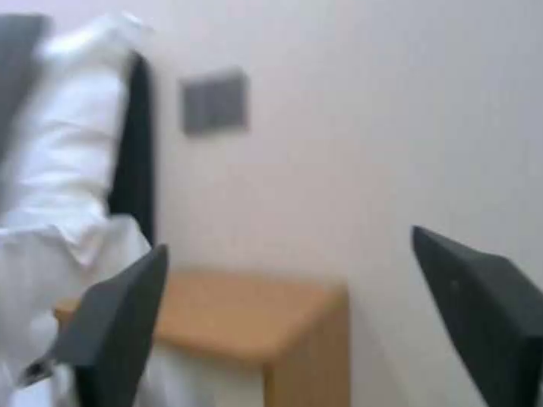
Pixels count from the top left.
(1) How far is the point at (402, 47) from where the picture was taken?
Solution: 65.5 cm
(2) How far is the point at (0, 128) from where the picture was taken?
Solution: 71.8 cm
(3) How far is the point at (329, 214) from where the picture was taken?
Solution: 72.3 cm
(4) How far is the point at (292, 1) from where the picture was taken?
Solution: 74.8 cm
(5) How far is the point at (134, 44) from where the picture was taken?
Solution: 84.2 cm
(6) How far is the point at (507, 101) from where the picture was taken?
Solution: 58.4 cm
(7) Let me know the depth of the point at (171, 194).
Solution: 90.5 cm
